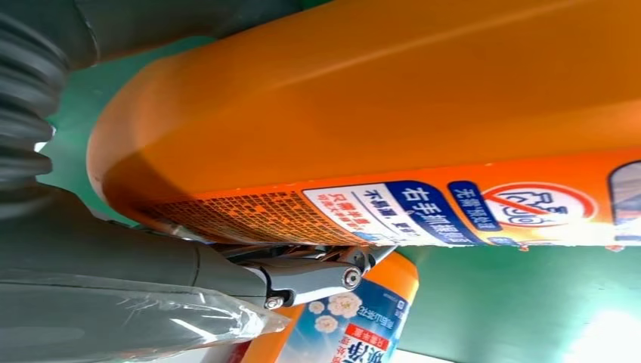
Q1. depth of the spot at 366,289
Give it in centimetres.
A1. 22.5 centimetres

